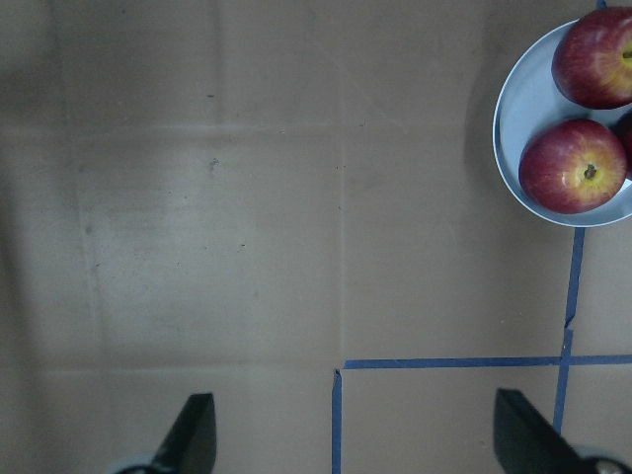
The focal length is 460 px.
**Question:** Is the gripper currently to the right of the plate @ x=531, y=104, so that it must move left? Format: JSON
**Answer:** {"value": false}

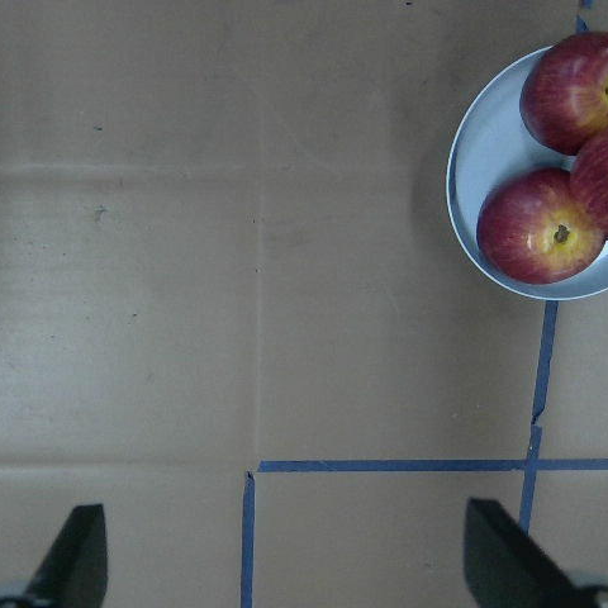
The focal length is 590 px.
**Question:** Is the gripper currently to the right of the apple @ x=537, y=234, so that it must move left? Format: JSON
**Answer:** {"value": false}

